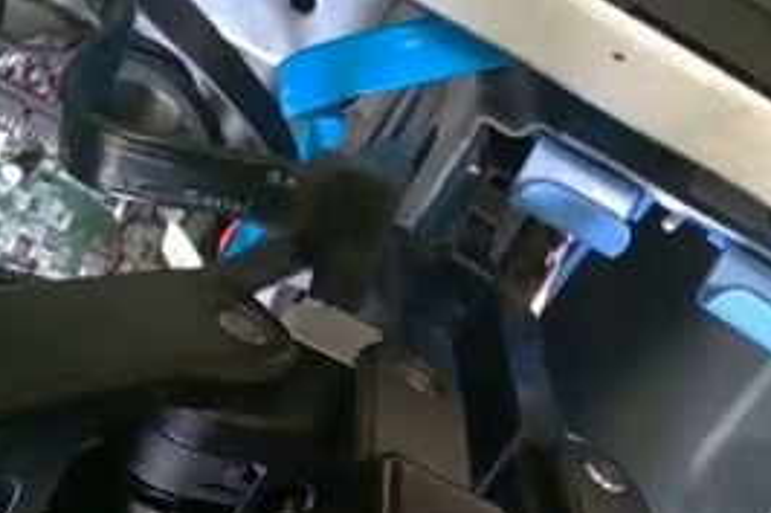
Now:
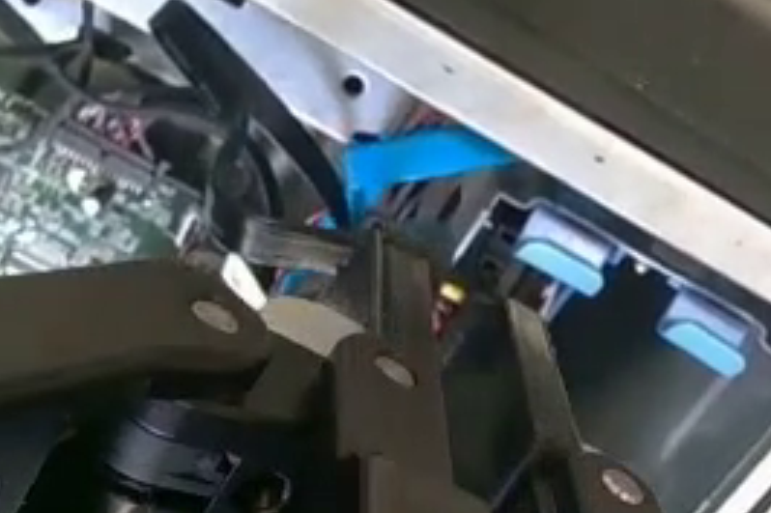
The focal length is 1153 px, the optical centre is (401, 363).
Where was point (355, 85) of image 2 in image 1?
[305, 0]
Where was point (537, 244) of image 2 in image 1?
[540, 187]
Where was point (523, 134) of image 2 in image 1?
[513, 22]
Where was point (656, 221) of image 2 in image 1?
[697, 144]
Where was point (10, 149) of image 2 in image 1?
out of view
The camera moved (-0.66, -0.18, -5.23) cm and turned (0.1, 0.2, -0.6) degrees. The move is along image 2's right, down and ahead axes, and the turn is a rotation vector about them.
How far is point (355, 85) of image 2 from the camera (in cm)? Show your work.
Same point in image 1: (305, 0)
Lens distortion: small
Corrected for the turn = (305, 0) rotated by (-0.1, -0.2, 0.6) degrees = (305, 1)
Shift in y = 1 − 85 = -84 px
Pixels from centre = 1 − 363 = -362 px
Depth = (focal length × move down − pixels from centre × move ahead) ÷ shift = (1153 × (-0.18) − (-362) × (-5.23)) ÷ (-84) = (-207.54 − 1893.26) ÷ (-84) = -2100.8 ÷ (-84) = 25.0 cm
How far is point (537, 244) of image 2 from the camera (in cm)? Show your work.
Same point in image 1: (540, 187)
Lens distortion: small
Corrected for the turn = (540, 187) rotated by (-0.1, -0.2, 0.6) degrees = (538, 191)
Shift in y = 191 − 244 = -53 px
Pixels from centre = 191 − 363 = -172 px
Depth = (focal length × move down − pixels from centre × move ahead) ÷ shift = (1153 × (-0.18) − (-172) × (-5.23)) ÷ (-53) = (-207.54 − 899.56) ÷ (-53) = -1107.1 ÷ (-53) = 20.9 cm
